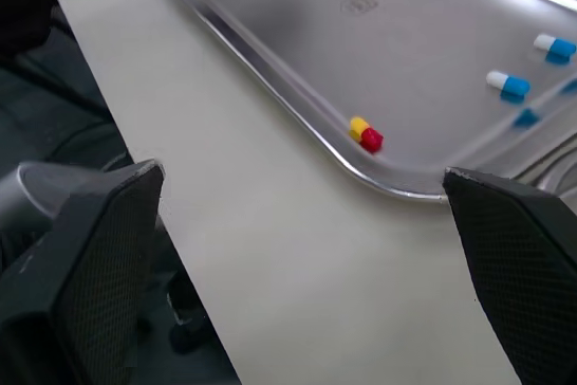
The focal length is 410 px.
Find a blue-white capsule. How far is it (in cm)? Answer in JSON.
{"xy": [516, 86], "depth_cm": 20.6}
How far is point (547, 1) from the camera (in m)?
0.26
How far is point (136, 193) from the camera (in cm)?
8.2
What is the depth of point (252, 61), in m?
0.23
